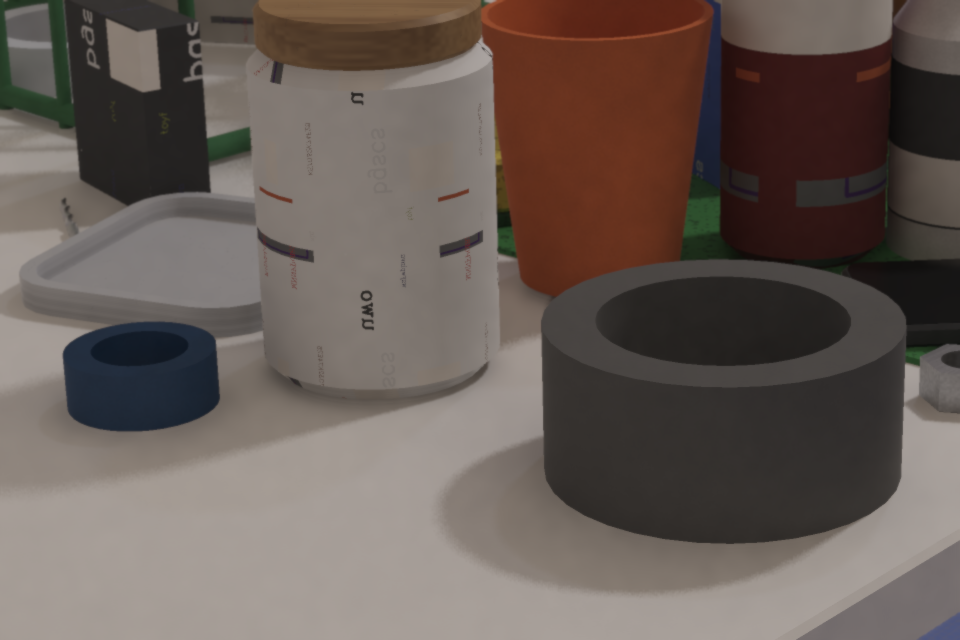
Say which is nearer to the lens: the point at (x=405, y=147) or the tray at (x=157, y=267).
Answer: The point at (x=405, y=147).
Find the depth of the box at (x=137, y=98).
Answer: 97.6 cm.
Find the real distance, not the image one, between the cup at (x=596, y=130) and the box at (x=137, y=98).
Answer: 21.8 cm.
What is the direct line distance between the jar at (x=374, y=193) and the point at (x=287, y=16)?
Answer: 6.2 cm.
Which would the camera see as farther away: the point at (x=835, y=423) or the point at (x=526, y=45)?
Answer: The point at (x=526, y=45).
